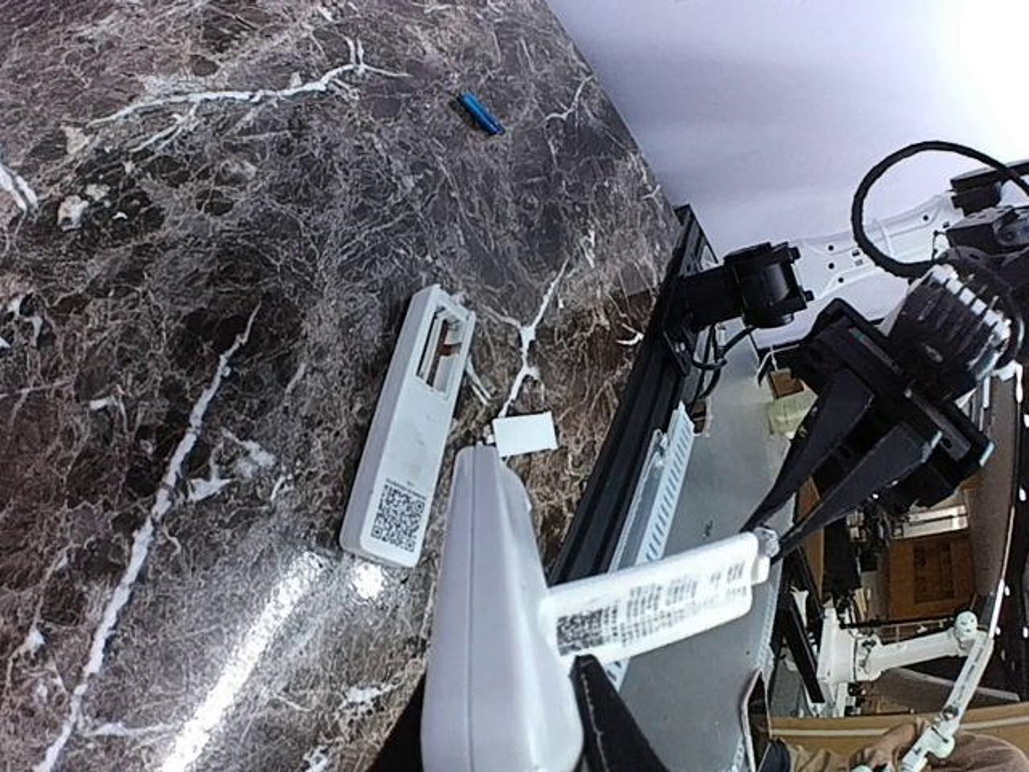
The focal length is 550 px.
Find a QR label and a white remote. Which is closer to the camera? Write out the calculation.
QR label: at (399, 515), depth ≈ 24.8 cm
White remote: at (491, 626), depth ≈ 7.2 cm
Depths: 7.2 < 24.8
Answer: white remote
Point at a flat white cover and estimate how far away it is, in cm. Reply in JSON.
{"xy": [523, 435], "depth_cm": 35.4}
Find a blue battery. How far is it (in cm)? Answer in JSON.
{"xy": [479, 111], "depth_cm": 38.9}
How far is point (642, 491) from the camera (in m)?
0.455
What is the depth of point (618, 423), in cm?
45.4
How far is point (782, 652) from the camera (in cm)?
71.8
